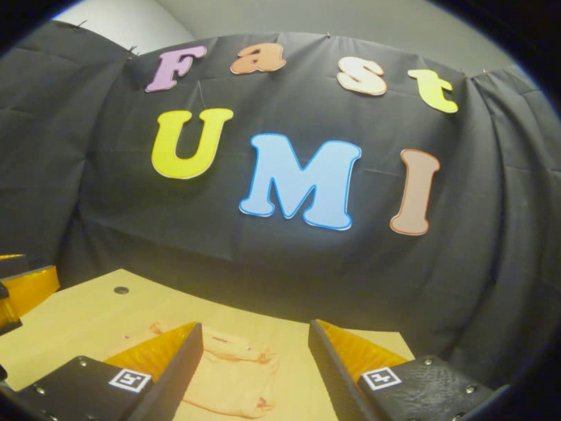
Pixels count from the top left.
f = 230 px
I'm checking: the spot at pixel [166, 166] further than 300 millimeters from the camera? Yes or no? yes
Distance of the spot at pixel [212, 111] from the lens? 715 millimeters
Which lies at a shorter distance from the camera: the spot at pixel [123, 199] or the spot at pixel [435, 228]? the spot at pixel [435, 228]
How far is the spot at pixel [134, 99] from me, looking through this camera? 728 millimeters
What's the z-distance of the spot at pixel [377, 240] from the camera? 626 millimeters
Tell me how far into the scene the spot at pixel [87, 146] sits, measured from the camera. 698 millimeters
